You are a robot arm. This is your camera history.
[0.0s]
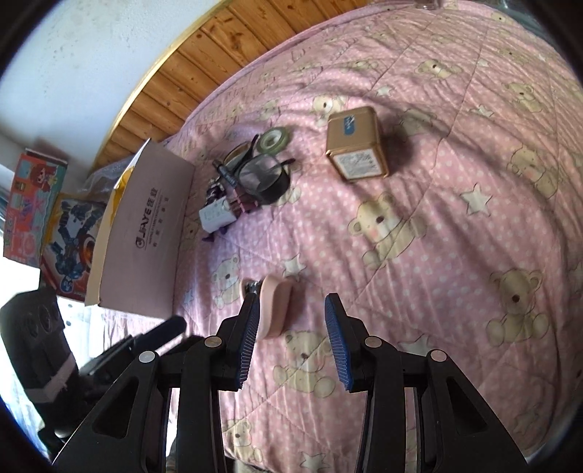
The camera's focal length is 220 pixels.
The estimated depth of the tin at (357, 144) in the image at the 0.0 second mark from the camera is 0.16 meters.
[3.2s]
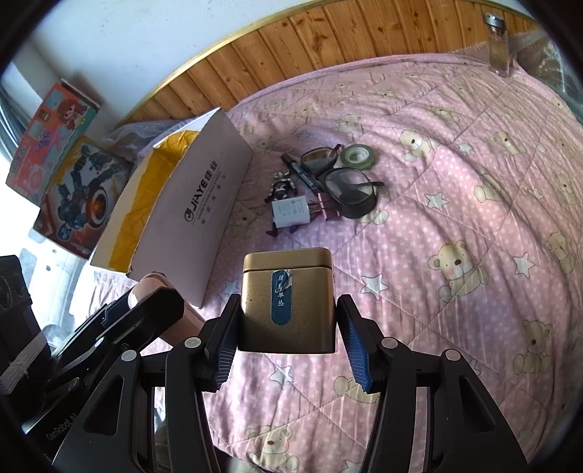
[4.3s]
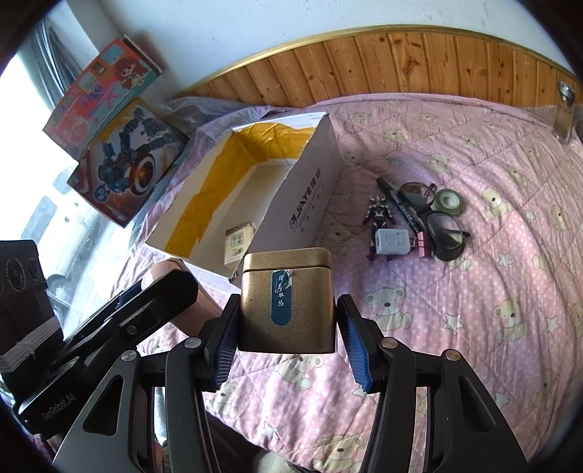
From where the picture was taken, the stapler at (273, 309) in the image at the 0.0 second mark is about 0.18 meters away.
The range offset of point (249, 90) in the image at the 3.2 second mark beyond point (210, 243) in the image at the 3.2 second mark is 0.27 meters.
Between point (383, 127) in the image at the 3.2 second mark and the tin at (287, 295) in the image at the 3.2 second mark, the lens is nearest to the tin at (287, 295) in the image at the 3.2 second mark.
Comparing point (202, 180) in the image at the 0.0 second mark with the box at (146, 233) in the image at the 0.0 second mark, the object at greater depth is point (202, 180) in the image at the 0.0 second mark.
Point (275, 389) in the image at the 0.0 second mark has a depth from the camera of 0.17 meters.
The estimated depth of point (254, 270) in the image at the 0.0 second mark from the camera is 0.24 meters.
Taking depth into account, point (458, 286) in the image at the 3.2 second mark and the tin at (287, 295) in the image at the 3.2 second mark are 0.17 meters apart.
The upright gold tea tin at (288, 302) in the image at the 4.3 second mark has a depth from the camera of 0.10 meters.
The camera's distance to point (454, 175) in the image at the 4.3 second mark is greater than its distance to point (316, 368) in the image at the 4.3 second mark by 0.07 meters.
